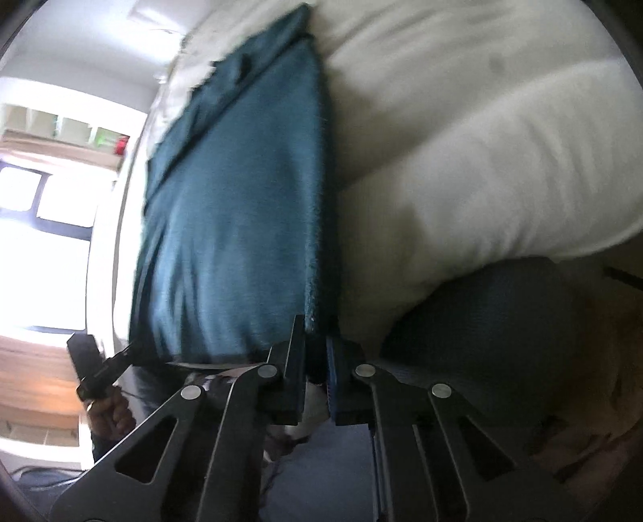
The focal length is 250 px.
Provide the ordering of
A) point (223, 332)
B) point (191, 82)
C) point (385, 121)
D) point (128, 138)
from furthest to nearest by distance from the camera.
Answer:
point (128, 138), point (191, 82), point (223, 332), point (385, 121)

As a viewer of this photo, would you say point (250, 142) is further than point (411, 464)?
Yes

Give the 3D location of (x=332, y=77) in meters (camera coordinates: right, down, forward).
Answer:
(0.019, -0.204, 0.219)

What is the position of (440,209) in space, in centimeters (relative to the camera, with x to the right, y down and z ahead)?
(8.6, -3.7, 15.5)

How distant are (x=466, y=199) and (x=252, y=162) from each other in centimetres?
22.3

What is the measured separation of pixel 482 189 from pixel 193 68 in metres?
1.109

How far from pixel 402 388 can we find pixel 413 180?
0.146 m

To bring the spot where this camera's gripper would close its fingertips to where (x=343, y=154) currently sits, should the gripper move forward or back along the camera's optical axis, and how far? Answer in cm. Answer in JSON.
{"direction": "forward", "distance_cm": 7.4}

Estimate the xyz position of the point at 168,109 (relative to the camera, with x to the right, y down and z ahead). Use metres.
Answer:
(-0.608, -0.635, 0.748)

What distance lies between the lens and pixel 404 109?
171 millimetres

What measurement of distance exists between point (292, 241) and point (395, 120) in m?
0.137

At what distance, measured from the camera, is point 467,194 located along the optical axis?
0.143 m

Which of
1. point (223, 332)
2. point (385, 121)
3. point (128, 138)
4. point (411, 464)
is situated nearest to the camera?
point (411, 464)

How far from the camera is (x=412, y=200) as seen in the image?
166 mm

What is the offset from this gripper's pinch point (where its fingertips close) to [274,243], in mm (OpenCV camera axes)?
(-39, -54, 96)

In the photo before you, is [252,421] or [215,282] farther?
[215,282]

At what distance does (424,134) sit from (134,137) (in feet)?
9.817

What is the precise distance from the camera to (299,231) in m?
0.211

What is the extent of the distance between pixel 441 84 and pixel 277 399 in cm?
24.3

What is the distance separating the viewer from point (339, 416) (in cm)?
6.8

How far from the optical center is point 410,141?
172 millimetres

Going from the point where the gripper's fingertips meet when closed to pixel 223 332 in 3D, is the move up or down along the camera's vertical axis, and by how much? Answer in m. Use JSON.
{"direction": "down", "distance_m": 0.040}

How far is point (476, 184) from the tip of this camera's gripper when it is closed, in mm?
141

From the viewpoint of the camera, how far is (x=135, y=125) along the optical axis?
1.878 metres

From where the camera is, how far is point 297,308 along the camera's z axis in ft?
0.673

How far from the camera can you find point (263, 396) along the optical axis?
2.86 inches
